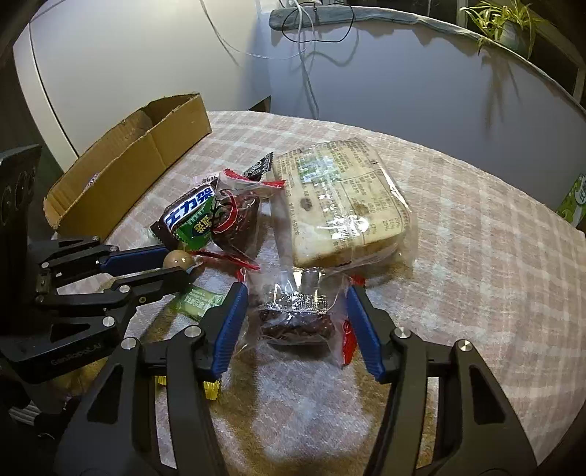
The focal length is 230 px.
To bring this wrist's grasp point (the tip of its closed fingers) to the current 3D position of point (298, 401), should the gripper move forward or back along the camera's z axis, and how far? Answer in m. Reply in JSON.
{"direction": "back", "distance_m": 0.029}

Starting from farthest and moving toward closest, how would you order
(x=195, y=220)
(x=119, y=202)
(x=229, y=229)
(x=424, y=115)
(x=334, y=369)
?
1. (x=424, y=115)
2. (x=119, y=202)
3. (x=195, y=220)
4. (x=229, y=229)
5. (x=334, y=369)

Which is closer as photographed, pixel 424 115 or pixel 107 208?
pixel 107 208

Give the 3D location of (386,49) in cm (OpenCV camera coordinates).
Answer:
(24.0, -47.4, 40.7)

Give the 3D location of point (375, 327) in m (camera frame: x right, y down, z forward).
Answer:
(0.031, 0.037, 0.078)

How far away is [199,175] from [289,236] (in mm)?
142

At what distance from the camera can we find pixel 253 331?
116 millimetres

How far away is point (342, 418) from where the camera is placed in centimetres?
9.1

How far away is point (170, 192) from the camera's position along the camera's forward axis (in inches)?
8.67

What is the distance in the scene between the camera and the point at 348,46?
0.449 m

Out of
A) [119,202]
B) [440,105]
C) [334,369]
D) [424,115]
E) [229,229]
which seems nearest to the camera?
[334,369]

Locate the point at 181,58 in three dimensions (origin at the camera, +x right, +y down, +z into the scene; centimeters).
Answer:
(-25.6, -39.1, 34.7)

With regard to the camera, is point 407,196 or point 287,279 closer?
point 287,279

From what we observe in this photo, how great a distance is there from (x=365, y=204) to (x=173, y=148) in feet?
0.790

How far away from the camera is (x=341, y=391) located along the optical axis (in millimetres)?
102

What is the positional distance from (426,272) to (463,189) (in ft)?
0.385

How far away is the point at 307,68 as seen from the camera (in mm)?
557

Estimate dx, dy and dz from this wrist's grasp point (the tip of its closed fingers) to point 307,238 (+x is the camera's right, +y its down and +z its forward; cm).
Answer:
(0.7, -3.3, 0.5)

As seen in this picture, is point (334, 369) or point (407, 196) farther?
point (407, 196)

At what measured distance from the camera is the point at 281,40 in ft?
1.657

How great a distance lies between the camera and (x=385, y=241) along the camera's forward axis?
0.128 m

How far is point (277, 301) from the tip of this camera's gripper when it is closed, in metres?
0.021

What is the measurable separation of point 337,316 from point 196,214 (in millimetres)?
132

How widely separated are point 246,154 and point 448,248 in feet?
0.739

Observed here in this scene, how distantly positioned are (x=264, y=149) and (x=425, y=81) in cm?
51.4

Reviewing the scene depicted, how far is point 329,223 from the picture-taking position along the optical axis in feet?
0.445

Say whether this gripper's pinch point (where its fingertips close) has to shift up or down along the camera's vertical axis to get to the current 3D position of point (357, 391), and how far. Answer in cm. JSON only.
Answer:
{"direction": "down", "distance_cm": 5.4}
